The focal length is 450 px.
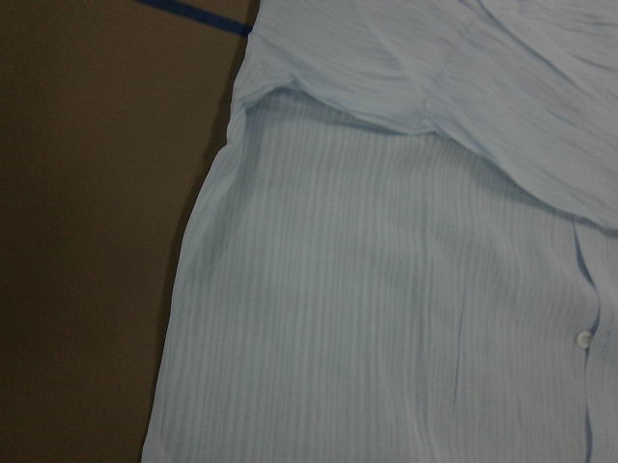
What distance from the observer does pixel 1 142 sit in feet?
0.856

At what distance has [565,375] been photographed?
350 mm

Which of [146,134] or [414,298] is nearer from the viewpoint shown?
[146,134]

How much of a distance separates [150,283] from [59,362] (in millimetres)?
64

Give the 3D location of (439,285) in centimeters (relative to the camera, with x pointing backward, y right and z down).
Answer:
(-32.4, 9.4, 3.7)

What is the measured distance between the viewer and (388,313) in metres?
0.307

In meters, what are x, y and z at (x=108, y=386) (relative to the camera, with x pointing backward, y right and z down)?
(-0.255, -0.114, 0.087)

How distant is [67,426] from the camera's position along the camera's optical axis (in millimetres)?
246

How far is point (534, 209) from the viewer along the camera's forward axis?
0.367 m

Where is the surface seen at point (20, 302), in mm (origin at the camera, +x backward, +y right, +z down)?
(-250, -161, 38)

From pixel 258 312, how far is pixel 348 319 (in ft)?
0.197

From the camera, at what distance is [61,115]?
10.75 inches

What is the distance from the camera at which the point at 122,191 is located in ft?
0.900

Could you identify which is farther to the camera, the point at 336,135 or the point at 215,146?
the point at 336,135

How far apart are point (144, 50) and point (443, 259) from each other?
0.251m

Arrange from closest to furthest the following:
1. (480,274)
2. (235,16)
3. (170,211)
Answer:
1. (170,211)
2. (235,16)
3. (480,274)

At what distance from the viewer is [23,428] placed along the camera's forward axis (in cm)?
24.0

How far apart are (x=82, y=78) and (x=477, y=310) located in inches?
12.26

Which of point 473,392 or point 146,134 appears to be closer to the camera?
point 146,134

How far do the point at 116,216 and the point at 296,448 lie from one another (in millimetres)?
179

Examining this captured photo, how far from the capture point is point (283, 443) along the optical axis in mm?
274

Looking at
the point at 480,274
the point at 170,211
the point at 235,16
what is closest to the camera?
the point at 170,211

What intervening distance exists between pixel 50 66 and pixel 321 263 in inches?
8.25
